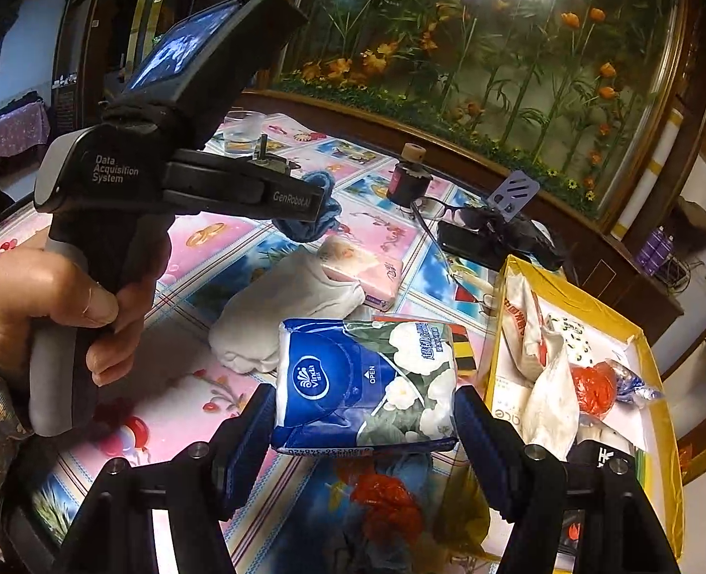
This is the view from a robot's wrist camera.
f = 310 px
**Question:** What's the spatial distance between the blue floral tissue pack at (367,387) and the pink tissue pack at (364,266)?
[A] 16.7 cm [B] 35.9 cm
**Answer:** A

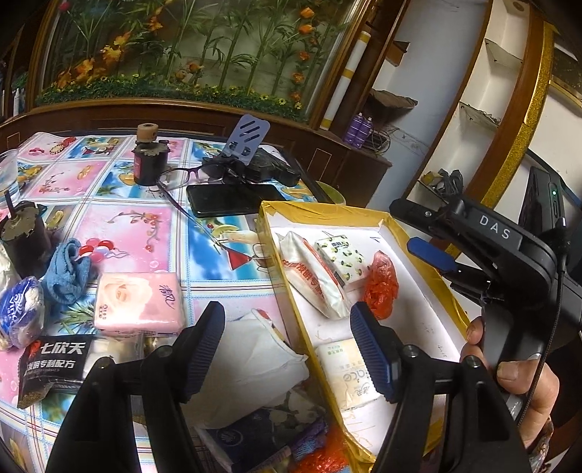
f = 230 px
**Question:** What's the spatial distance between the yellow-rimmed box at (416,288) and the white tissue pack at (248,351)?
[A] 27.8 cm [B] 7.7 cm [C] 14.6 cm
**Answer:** A

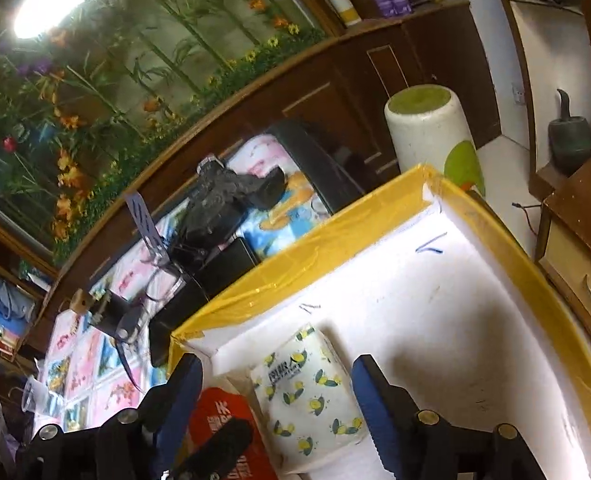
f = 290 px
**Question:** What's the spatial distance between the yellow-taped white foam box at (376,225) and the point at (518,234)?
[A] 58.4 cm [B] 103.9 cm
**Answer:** B

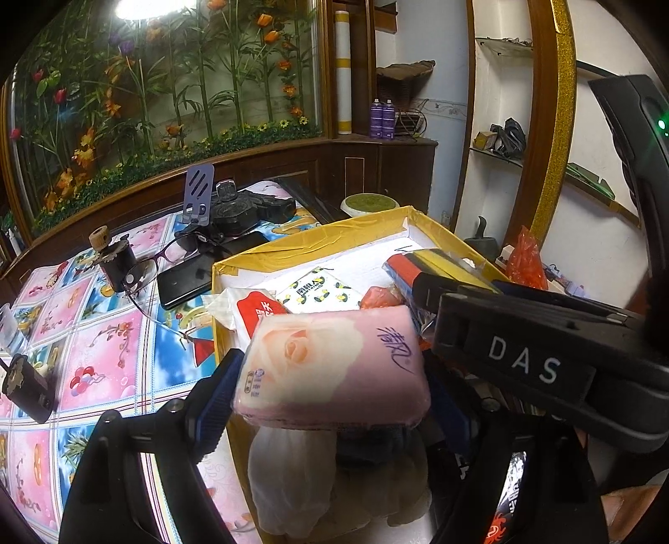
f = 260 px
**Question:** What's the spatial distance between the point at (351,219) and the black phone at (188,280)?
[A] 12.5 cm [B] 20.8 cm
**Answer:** B

